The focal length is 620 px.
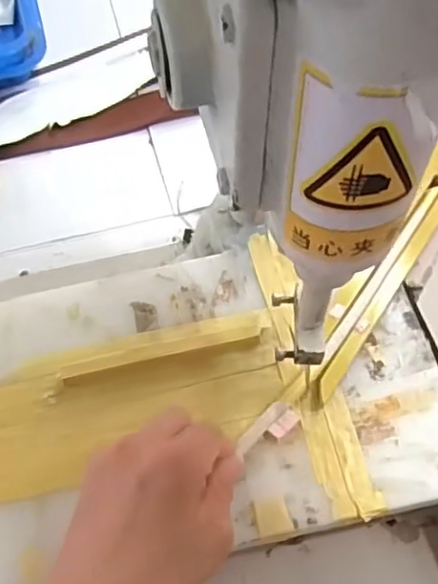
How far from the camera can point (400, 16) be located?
0.176 m

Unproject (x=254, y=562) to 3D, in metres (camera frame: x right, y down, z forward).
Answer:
(0.024, 0.179, 0.394)

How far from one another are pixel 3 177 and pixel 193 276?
0.759ft

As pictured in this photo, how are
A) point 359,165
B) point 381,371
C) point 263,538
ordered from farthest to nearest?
point 381,371 → point 263,538 → point 359,165

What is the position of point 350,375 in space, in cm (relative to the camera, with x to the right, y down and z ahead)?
(8.4, 5.4, 40.0)

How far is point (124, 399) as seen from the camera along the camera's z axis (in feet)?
1.291

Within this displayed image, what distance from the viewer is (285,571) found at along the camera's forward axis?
15.47 inches

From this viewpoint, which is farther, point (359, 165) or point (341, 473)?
point (341, 473)

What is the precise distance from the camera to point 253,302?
43.1cm

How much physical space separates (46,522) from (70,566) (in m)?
0.083

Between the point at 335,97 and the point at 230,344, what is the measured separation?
0.745ft

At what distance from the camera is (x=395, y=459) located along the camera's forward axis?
0.370m

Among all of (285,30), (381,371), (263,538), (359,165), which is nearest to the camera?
(285,30)

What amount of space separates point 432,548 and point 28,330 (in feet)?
1.004

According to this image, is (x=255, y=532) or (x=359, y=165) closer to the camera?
(x=359, y=165)

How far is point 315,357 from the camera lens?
1.172ft

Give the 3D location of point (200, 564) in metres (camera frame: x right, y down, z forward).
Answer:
(-0.008, 0.131, 0.285)

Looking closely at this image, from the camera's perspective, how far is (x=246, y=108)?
0.721 ft

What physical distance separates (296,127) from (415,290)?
23.8cm

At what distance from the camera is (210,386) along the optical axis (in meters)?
0.398

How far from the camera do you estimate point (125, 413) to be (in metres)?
0.389

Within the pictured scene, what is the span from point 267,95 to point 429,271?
260 mm

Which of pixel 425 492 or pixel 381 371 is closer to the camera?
pixel 425 492
